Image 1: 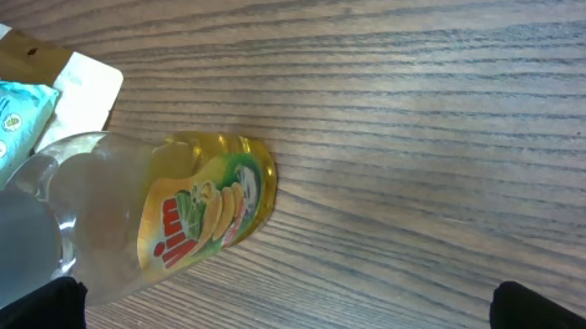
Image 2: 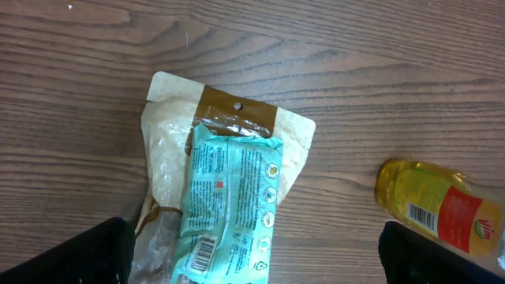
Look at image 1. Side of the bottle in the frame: left.
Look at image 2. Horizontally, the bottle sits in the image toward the right.
